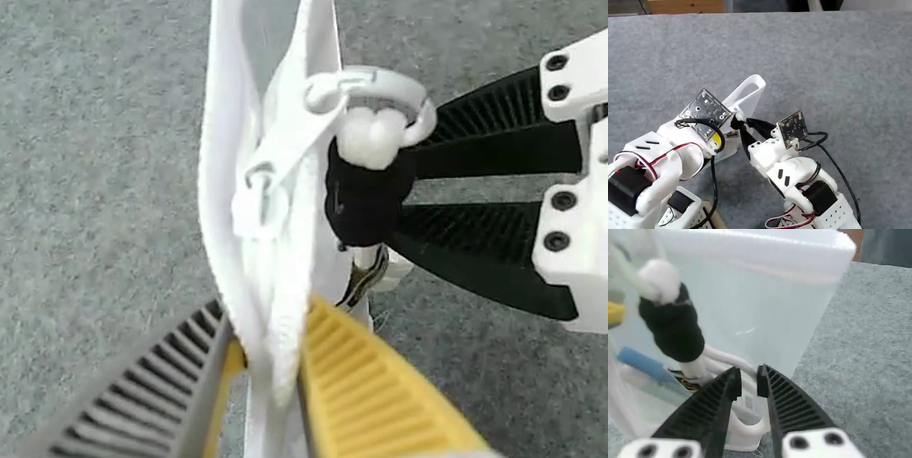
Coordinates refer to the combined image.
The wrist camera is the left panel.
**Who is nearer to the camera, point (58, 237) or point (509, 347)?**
Point (509, 347) is closest.

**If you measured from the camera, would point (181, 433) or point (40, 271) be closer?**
point (181, 433)

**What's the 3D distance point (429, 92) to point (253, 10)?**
Somewhere around 22.2 centimeters.

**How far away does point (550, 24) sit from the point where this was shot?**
34.7 centimeters from the camera.

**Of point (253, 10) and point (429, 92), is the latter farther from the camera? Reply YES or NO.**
YES

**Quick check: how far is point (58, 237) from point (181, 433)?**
Around 31.1 centimeters, point to point.

